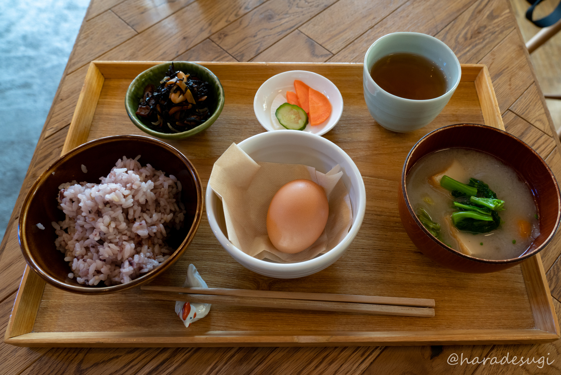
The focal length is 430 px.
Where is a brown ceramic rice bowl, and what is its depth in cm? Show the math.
Position in the image: (111, 215)
Edge pixels: (25, 255), (197, 174)
Apparent size = √((197 - 25)² + (255 - 174)²) = 190 px
Actual size ≈ 13.6 cm
Distance = focal length · actual size / apparent size = 430 · 13.6 / 190 = 30.8 cm
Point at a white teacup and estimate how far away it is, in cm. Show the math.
Position in the image: (400, 106)
Edge pixels: (386, 127), (429, 35)
Apparent size = √((429 - 386)² + (127 - 35)²) = 102 px
Actual size ≈ 8.6 cm
Distance = focal length · actual size / apparent size = 430 · 8.6 / 102 = 36.3 cm
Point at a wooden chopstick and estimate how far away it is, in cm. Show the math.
Position in the image: (284, 304)
Edge pixels: (141, 295), (432, 312)
Apparent size = √((432 - 141)² + (312 - 295)²) = 291 px
Actual size ≈ 20.5 cm
Distance = focal length · actual size / apparent size = 430 · 20.5 / 291 = 30.3 cm
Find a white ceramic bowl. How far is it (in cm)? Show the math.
Position in the image: (297, 155)
Edge pixels: (253, 271), (324, 138)
Apparent size = √((324 - 253)² + (271 - 138)²) = 151 px
Actual size ≈ 10.7 cm
Distance = focal length · actual size / apparent size = 430 · 10.7 / 151 = 30.5 cm
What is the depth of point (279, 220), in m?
0.296
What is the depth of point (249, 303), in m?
0.298
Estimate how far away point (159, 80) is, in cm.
40.2
